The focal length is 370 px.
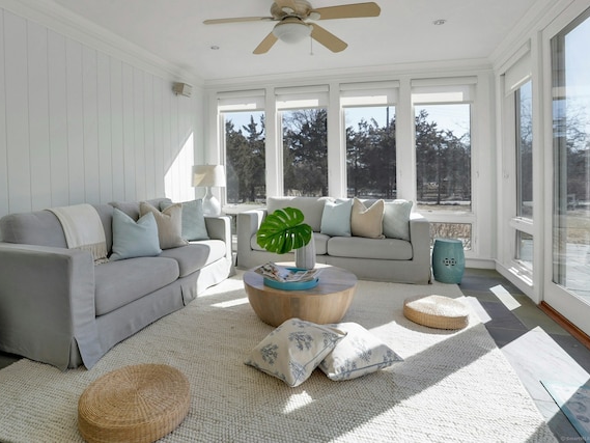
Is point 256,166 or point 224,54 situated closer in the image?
point 224,54

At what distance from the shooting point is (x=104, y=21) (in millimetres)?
3223

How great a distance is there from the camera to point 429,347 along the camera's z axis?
2.37 m

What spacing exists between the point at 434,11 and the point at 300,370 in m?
3.09

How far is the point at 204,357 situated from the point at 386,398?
1.07 meters

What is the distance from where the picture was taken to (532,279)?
137 inches

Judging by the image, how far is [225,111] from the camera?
5409 mm

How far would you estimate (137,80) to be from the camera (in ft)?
13.1

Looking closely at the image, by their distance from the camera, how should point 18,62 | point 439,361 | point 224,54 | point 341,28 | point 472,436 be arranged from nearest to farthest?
point 472,436, point 439,361, point 18,62, point 341,28, point 224,54

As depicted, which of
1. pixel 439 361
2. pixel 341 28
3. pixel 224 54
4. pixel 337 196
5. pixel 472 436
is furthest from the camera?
pixel 337 196

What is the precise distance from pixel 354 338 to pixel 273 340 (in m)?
0.45

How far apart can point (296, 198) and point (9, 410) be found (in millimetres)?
3515

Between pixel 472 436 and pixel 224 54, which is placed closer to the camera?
pixel 472 436

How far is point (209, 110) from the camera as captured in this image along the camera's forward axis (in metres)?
5.39

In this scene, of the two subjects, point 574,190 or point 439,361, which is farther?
point 574,190

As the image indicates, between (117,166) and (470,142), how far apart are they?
409cm

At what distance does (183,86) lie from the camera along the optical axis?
15.1 ft

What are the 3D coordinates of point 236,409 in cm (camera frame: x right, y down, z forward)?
(-27, 87, 172)

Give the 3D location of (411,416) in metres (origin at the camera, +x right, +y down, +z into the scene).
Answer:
(0.52, 0.87, 1.68)

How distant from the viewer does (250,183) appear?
17.7 ft

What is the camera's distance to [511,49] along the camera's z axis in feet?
12.6

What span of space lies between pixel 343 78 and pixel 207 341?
3.77 meters

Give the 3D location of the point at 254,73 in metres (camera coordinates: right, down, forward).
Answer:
(-0.54, -1.96, 4.91)
